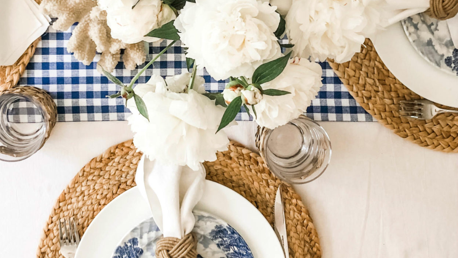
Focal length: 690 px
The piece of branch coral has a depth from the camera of 86.0 cm.
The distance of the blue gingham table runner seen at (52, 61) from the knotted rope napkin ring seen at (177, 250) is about 28.5 cm.
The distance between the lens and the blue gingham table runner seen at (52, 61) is 89.3 cm.
